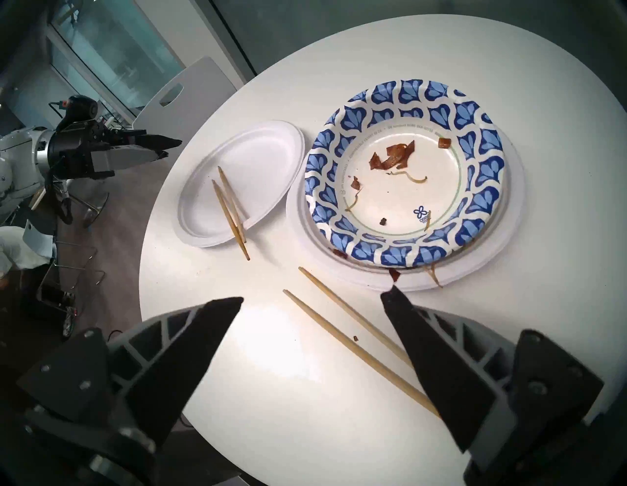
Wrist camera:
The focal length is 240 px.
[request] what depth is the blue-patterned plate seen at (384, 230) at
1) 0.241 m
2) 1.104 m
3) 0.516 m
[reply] 1)
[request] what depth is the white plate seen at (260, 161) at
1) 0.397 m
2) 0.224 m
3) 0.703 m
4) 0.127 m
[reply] 1)
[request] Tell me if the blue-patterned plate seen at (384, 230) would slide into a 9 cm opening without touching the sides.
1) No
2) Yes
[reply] 1)
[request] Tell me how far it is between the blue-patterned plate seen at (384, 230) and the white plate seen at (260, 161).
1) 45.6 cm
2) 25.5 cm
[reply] 2)
